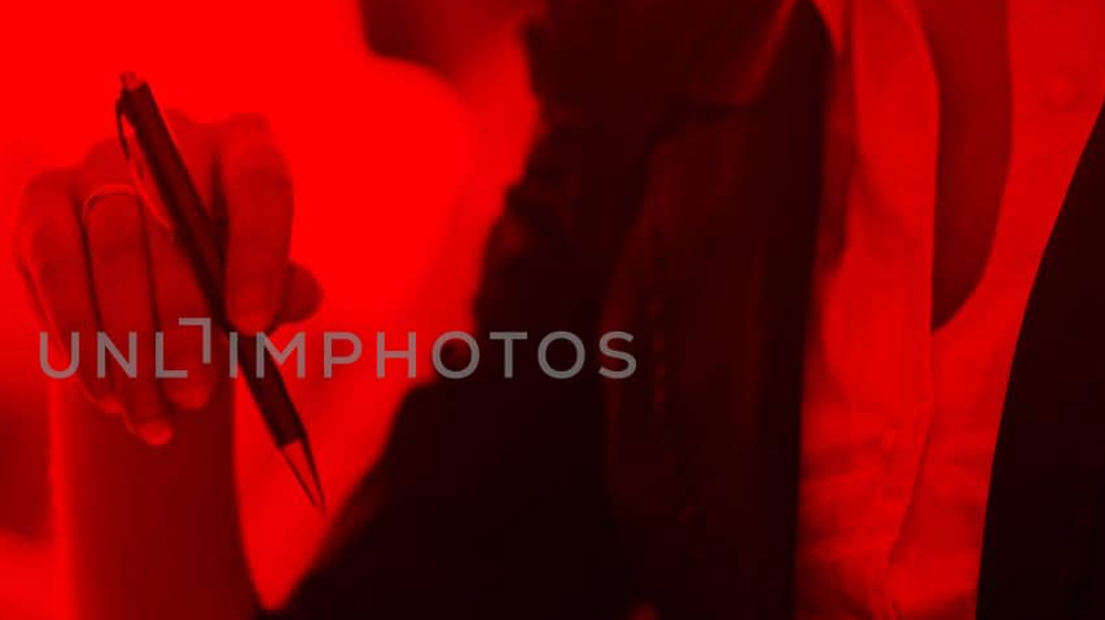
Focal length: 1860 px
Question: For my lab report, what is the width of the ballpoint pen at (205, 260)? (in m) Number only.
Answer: 0.009

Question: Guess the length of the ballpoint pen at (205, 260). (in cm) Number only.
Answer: 13.0

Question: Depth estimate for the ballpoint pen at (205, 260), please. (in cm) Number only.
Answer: 50.9

